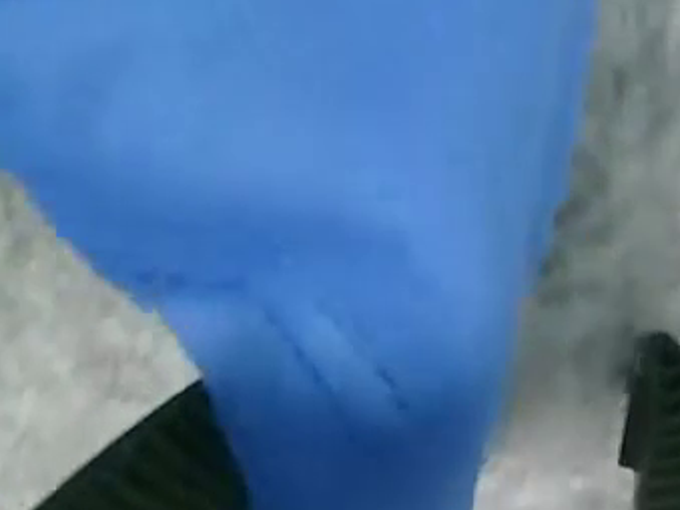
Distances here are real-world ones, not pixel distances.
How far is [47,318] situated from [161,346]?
1.6cm

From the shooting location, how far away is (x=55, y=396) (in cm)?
13.4

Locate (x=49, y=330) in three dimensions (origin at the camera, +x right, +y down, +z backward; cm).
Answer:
(-4.0, 1.0, -12.9)

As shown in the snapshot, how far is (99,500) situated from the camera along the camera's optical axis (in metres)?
0.095

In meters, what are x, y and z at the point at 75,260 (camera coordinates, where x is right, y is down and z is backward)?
(-0.035, 0.001, -0.123)

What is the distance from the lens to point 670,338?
11.9 centimetres

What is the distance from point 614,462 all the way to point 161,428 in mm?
67

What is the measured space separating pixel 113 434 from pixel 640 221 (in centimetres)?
8.1

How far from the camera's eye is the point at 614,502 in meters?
0.136

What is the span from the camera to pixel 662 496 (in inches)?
3.67

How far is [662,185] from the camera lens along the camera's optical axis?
110mm

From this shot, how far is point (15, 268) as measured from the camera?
0.407 feet

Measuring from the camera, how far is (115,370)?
0.131 m

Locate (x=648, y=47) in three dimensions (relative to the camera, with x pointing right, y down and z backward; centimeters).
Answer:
(3.6, -2.4, -10.1)

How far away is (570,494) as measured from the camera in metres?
0.136
